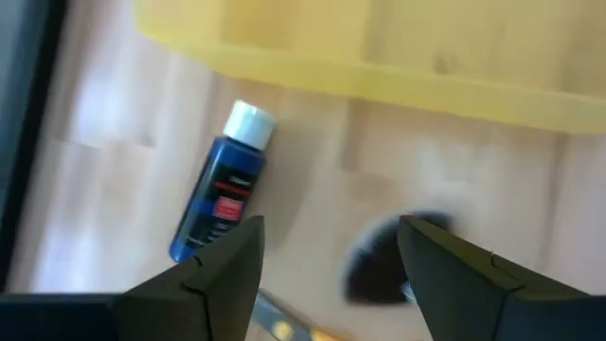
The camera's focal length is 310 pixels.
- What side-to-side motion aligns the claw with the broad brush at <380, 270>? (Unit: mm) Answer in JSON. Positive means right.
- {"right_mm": 34}
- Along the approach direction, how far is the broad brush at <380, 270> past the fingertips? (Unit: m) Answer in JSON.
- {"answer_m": 0.054}
